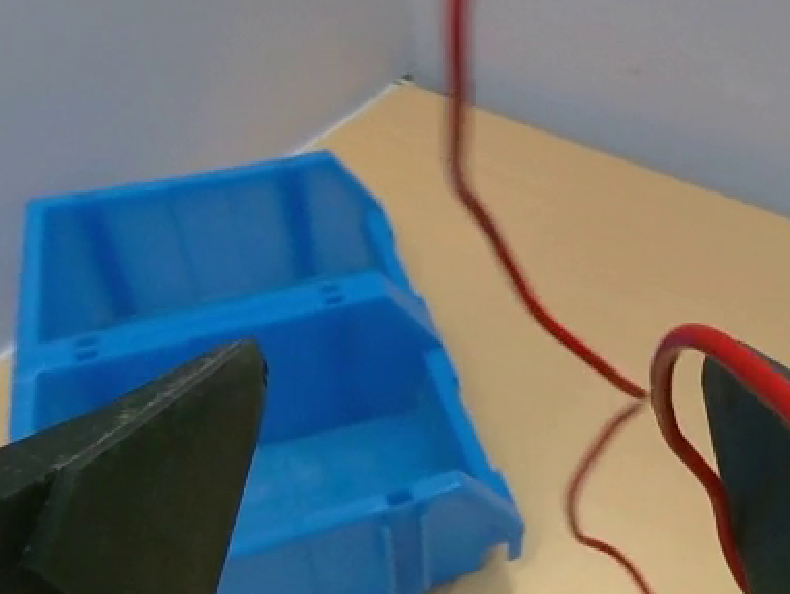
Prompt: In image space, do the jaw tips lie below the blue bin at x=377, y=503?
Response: No.

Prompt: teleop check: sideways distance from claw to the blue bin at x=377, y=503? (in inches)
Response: 2.3 in left.

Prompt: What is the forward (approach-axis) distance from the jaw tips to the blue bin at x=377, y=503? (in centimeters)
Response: Approx. 7.1 cm.

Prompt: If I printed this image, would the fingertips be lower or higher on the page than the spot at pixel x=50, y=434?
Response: Higher.

